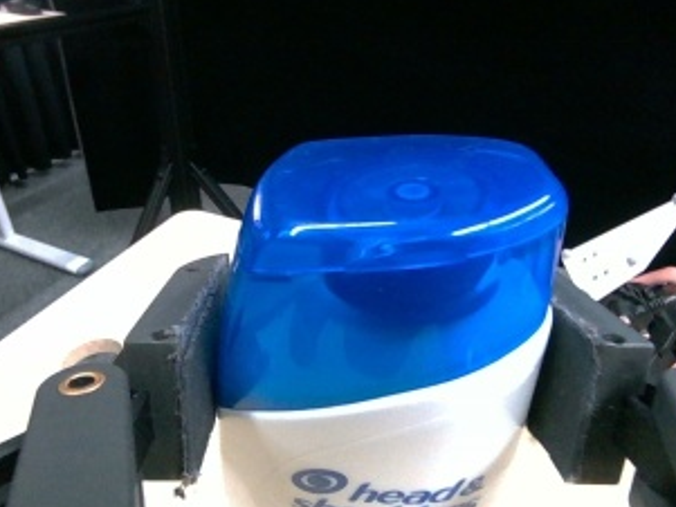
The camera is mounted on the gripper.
Question: What's farther from the viewpoint: the spot at pixel [12, 66] or the spot at pixel [472, 84]? Answer in JSON.
Answer: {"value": "spot at pixel [12, 66]"}

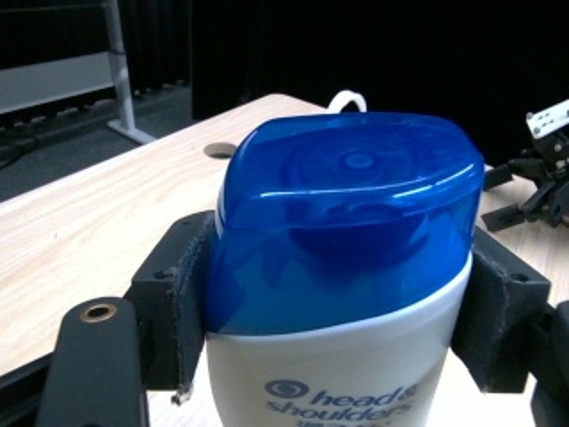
Question: What's farther from the viewpoint: the spot at pixel [141, 128] or the spot at pixel [45, 75]? Answer in JSON.
Answer: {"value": "spot at pixel [141, 128]"}

